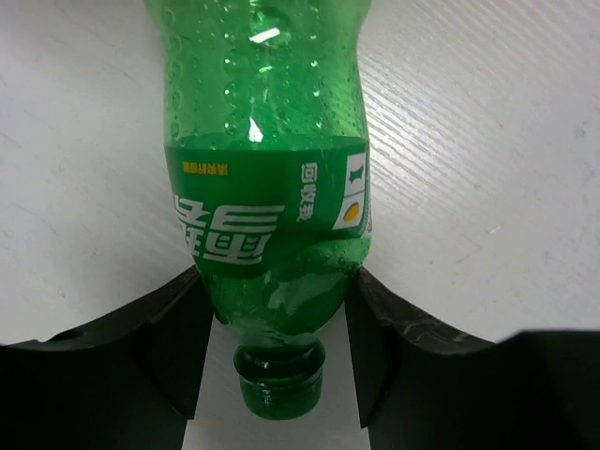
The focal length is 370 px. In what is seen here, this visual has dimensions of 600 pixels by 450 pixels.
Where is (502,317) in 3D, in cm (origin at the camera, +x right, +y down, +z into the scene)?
(8.8, 3.7, 15.4)

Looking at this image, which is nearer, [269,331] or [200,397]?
[269,331]

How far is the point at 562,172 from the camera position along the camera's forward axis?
14.4 cm

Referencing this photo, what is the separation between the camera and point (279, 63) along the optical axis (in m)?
0.100

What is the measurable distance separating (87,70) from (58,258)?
0.076 m

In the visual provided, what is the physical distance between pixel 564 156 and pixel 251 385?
149 millimetres

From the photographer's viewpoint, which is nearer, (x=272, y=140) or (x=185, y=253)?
(x=272, y=140)

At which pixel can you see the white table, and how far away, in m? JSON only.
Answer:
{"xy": [487, 141], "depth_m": 0.142}

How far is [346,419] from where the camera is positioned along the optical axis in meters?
0.162

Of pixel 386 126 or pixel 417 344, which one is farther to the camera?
pixel 386 126

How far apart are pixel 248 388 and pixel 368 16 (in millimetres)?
144

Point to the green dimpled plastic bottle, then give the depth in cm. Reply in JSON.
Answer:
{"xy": [263, 141], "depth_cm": 9.7}

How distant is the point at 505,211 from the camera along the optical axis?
0.481ft

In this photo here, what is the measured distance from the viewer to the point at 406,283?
0.497 feet

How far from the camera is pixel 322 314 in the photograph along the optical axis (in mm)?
129

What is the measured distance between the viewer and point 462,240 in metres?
0.149

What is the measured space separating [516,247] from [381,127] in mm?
74

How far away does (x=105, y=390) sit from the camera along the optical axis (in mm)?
64

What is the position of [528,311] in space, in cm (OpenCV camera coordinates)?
(9.9, 3.5, 15.3)
